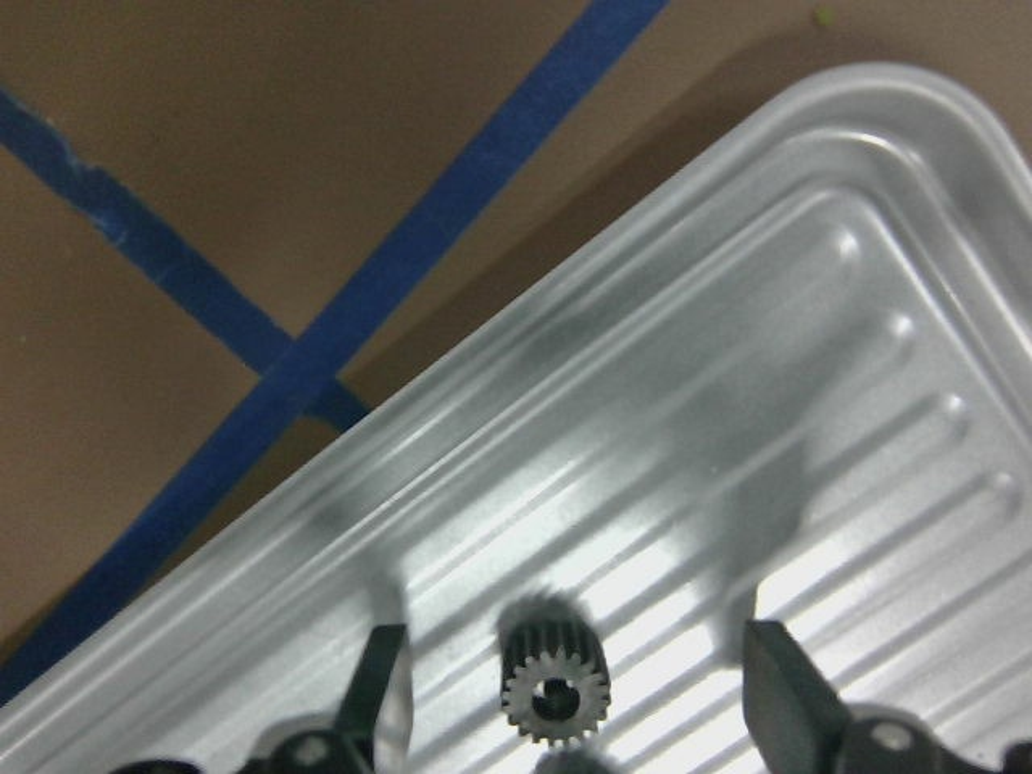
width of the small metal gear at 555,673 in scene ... 20 mm
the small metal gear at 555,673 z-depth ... 143 mm
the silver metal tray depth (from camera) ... 144 mm
